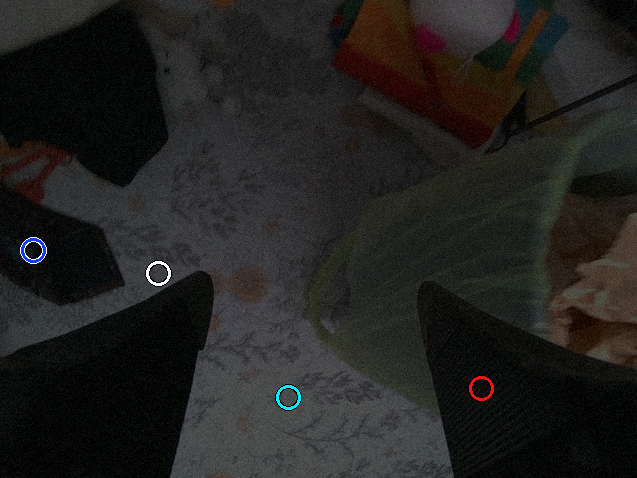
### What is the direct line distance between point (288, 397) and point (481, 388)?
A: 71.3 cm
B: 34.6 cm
B

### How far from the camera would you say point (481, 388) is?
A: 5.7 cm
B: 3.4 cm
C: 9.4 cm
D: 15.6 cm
C

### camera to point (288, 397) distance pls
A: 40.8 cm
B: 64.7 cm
A

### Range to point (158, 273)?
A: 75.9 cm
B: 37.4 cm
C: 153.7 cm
B

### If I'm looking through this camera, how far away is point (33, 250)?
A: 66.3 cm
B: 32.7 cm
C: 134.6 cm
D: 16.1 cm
B

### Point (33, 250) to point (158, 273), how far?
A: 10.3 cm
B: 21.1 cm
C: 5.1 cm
A

